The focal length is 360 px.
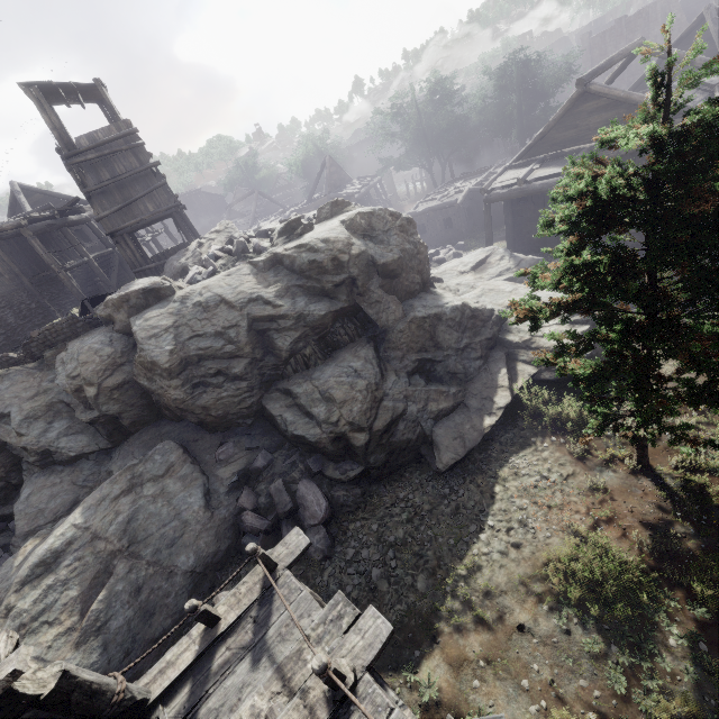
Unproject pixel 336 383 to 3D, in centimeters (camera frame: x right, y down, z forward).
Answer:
(-67, 70, 1046)

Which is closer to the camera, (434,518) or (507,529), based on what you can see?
(507,529)

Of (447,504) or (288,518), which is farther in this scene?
(288,518)

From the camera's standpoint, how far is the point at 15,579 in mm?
8039

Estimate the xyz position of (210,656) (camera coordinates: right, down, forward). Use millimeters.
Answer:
(-2315, 4620, 5590)

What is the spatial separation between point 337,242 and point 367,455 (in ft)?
21.5

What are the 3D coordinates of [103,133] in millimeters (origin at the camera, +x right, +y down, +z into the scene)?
(-11597, -10272, 16312)

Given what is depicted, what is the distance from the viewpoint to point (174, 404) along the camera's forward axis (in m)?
10.9

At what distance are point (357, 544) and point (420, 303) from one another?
25.5ft

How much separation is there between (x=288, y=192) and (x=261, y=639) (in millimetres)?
64884

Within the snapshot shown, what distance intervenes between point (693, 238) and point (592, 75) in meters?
16.3

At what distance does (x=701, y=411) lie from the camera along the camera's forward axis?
931 centimetres

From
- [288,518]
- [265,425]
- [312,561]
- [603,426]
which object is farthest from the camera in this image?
[265,425]

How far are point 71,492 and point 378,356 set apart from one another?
11.1 m

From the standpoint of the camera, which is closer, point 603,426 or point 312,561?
point 603,426

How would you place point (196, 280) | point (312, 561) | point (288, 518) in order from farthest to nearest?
point (196, 280)
point (288, 518)
point (312, 561)

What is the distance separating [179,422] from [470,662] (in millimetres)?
10478

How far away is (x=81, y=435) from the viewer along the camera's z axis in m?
12.5

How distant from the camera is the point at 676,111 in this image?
5.41m

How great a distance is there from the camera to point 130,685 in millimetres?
5059

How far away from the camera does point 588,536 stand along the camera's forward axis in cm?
729

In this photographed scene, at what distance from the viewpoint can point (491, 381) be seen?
11398 mm

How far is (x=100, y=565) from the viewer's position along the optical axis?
856cm
